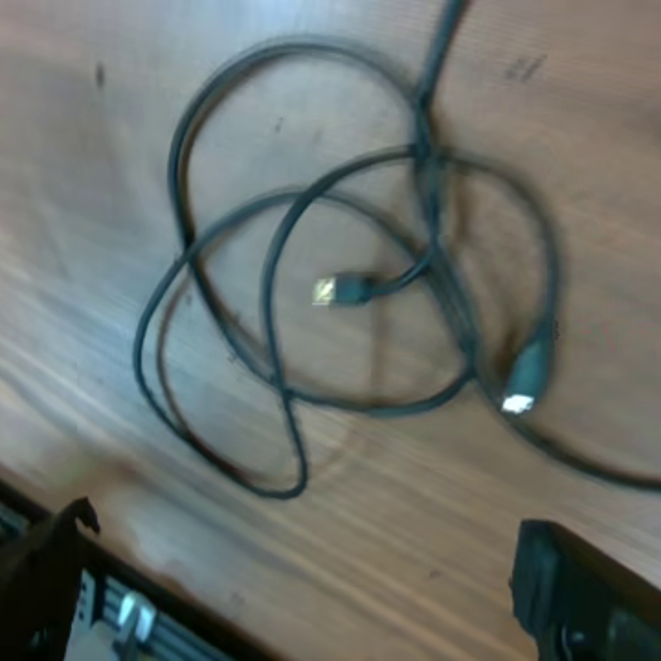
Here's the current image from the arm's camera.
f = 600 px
(1) Side offset from my fingertips to the small plug located at (342, 291)? Reply in plain English.
Solution: About 0.7 inches to the right.
(2) What is the forward (approach-axis) distance from the jaw tips to the small plug located at (342, 291)? Reply in plain English.
Solution: 8.5 inches from the fingertips.
